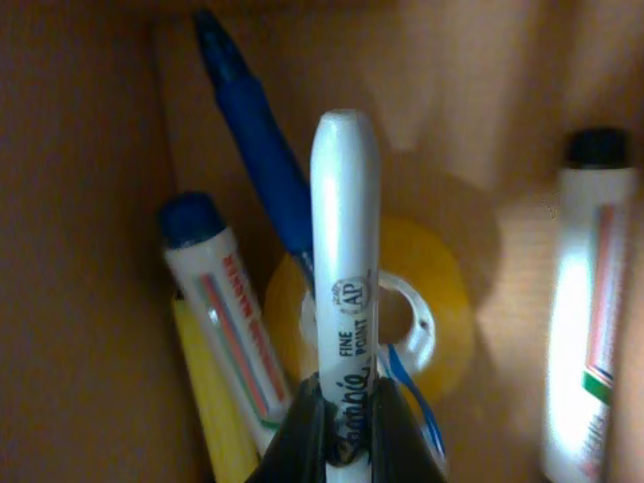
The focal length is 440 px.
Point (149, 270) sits 0.123 meters from the camera.
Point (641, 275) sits 0.115 meters from the camera.
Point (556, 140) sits 0.110 meters from the camera.
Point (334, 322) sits 0.081 meters from the camera.
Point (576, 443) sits 0.117 meters from the camera.
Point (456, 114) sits 0.113 meters from the camera.
